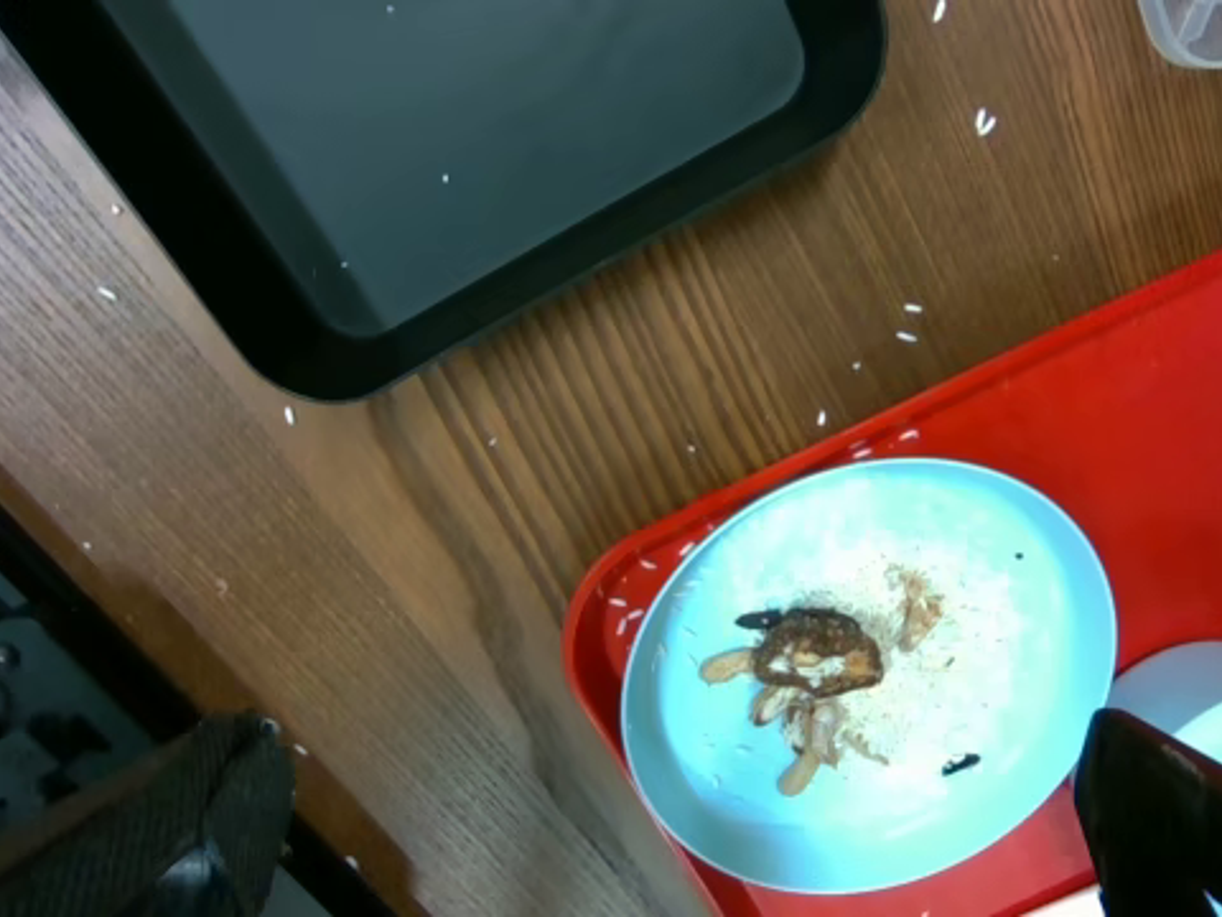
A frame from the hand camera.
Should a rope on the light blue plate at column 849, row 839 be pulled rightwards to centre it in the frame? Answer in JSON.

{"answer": "no"}

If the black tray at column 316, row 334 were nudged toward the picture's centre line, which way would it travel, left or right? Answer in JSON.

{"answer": "right"}

